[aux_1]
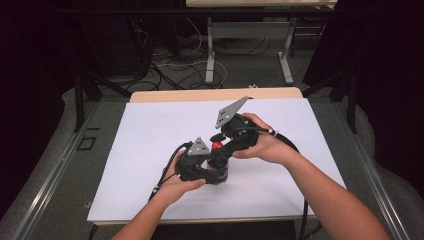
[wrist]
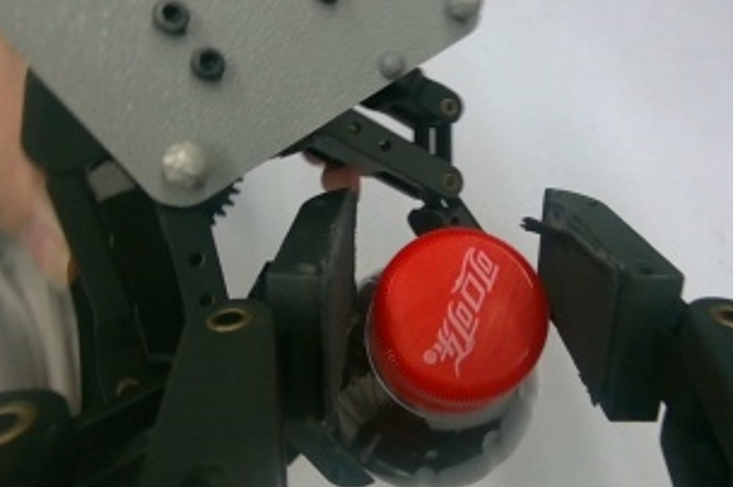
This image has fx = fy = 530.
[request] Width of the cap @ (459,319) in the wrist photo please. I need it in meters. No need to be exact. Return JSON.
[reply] {"value_m": 0.03}
